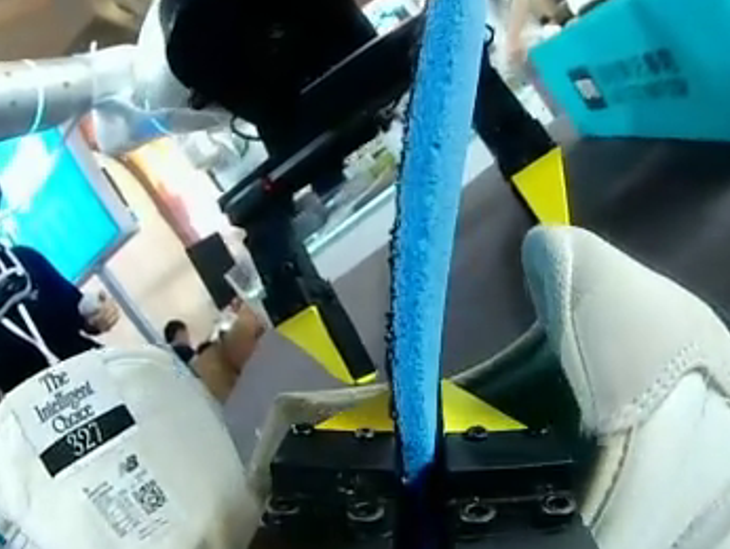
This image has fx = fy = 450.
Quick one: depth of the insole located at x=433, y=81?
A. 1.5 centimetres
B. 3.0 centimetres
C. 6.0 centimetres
C
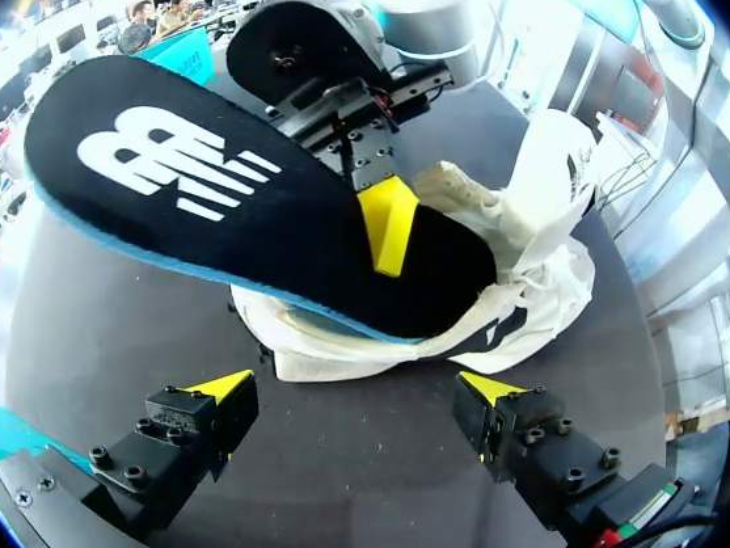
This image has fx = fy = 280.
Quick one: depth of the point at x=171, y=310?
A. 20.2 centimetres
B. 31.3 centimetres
A
